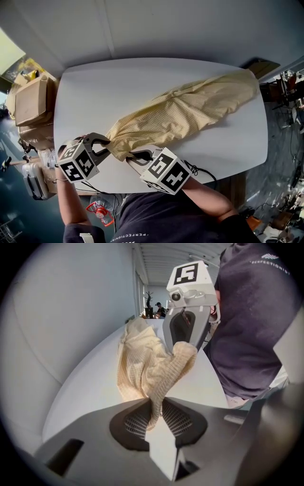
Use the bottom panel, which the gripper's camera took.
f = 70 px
larger camera distance the surface at <153, 349> or the surface at <210, 392>: surface at <153, 349>
the surface at <179, 386> range from camera (inches): 7.4
which farther the surface at <215, 378> vs the surface at <179, 309>: surface at <215, 378>
the surface at <120, 400> depth from viewpoint (inches): 6.3
distance camera to the surface at <179, 317> (inches): 4.9
